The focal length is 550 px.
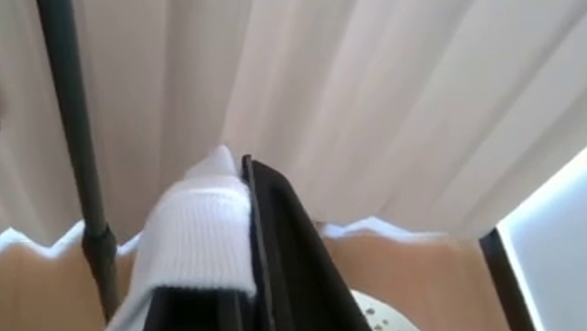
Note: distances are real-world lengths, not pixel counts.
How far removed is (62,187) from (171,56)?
45.5 centimetres

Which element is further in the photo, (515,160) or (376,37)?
(515,160)

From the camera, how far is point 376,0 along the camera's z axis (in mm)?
829

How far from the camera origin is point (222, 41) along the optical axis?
0.851 meters

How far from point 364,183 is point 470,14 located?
491 mm

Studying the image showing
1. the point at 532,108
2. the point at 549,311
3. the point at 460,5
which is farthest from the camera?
the point at 549,311

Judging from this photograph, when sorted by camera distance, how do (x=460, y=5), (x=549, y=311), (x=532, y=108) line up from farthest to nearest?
1. (x=549, y=311)
2. (x=532, y=108)
3. (x=460, y=5)

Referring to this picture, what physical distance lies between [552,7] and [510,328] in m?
0.894

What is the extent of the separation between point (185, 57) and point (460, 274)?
3.372 ft

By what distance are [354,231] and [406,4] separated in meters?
0.838

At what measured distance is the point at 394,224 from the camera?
4.879 ft

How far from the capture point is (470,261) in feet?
5.219

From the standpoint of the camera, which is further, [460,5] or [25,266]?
[25,266]

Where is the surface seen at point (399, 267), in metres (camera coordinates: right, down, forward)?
(0.282, 0.278, 1.531)

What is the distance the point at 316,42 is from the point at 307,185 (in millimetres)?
440

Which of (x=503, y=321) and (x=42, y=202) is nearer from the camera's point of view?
(x=42, y=202)

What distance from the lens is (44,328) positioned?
3.954ft

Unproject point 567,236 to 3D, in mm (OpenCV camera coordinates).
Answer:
(596, 159, 1310)

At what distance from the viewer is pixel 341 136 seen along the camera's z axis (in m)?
1.106

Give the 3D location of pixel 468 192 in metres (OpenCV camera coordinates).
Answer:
(0.404, 0.065, 1.367)

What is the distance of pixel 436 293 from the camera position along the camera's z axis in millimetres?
1507

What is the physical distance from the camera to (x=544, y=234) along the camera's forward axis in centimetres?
137.7

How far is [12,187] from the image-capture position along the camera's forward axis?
1077 millimetres
